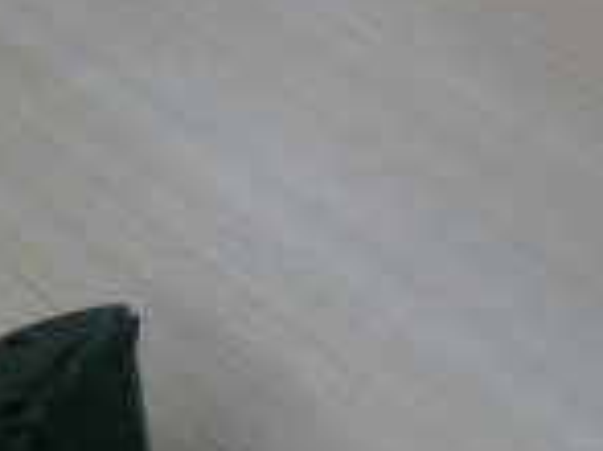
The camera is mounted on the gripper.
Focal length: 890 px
Depth-wise, which is further back, pixel (x=104, y=125) or pixel (x=100, y=321)?
(A) pixel (x=100, y=321)
(B) pixel (x=104, y=125)
Answer: B
How far away does pixel (x=301, y=330) sit from the point where this was shot?
(A) 11 centimeters
(B) 19 centimeters
Answer: A
Pixel (x=88, y=47) — depth?
(A) 14 centimeters
(B) 7 centimeters
(C) 3 centimeters
Answer: A
What distance is there between pixel (x=543, y=395) and pixel (x=88, y=47)?
(A) 8 centimeters
(B) 4 centimeters
Answer: A
Say which is more distant from the camera: pixel (x=100, y=428) or pixel (x=543, y=395).
(A) pixel (x=543, y=395)
(B) pixel (x=100, y=428)
Answer: A
At what distance from the camera does pixel (x=157, y=161) appear?
(A) 5 centimeters
(B) 12 centimeters
(C) 8 centimeters
Answer: B
How far is pixel (x=301, y=330) located from pixel (x=100, y=321)?
(A) 6 centimeters
(B) 2 centimeters
(C) 3 centimeters
(D) 1 centimeter
Answer: C
